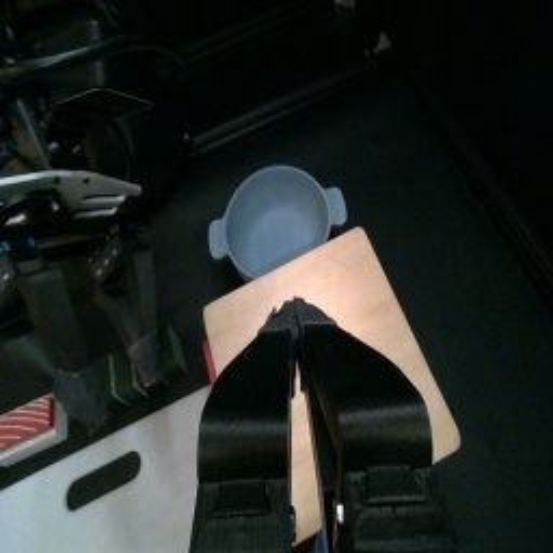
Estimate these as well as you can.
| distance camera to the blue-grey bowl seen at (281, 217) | 45.1 cm. |
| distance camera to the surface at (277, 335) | 10.7 cm. |
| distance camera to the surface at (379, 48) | 58.4 cm. |
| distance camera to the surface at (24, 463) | 38.5 cm. |
